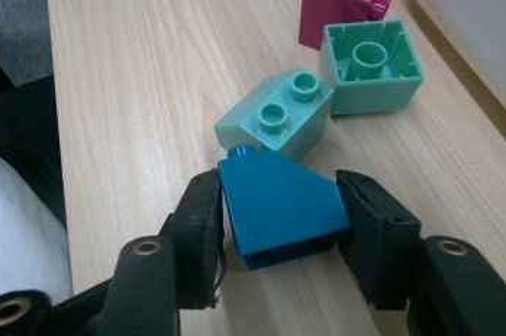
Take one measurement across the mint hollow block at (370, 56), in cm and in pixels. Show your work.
Actual size ≈ 3.6 cm
Edges: (367, 22), (375, 112)
Apparent size = √((375 - 367)² + (112 - 22)²) = 90 px
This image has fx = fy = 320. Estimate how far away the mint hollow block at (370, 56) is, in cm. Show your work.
Depth = focal length × actual size / apparent size = 320 × 3.6 / 90 = 12.8 cm
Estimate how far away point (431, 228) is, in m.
0.113
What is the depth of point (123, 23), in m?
0.171
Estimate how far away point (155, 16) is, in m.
0.171
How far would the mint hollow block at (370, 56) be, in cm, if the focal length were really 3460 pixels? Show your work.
Depth = focal length × actual size / apparent size = 3460 × 3.6 / 90 = 138.4 cm
